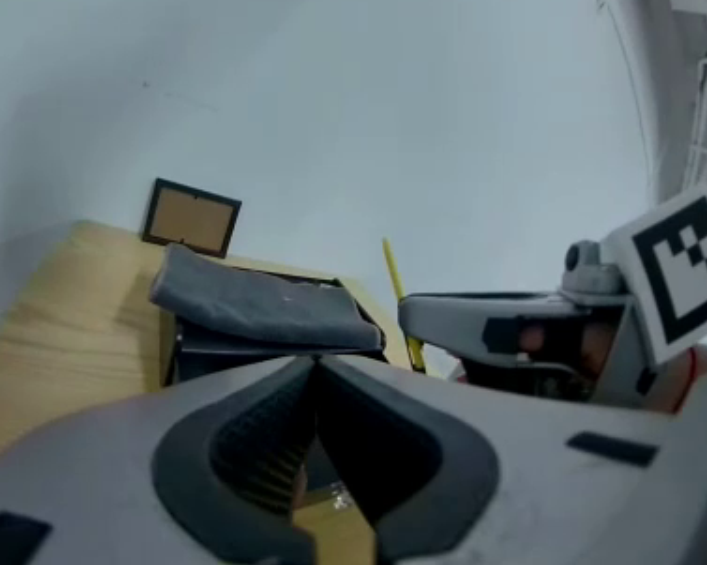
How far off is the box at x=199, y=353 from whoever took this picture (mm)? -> Its depth is about 222 mm.
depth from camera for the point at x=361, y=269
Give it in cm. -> 67.7 cm.
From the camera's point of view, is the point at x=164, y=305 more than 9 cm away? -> yep
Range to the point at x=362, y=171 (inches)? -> The camera is 21.3 in from the point at x=362, y=171.
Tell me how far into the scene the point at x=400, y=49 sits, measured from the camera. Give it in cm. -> About 43.3 cm.
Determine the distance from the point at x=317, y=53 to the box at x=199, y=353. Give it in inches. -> Roughly 18.9 in in a straight line.
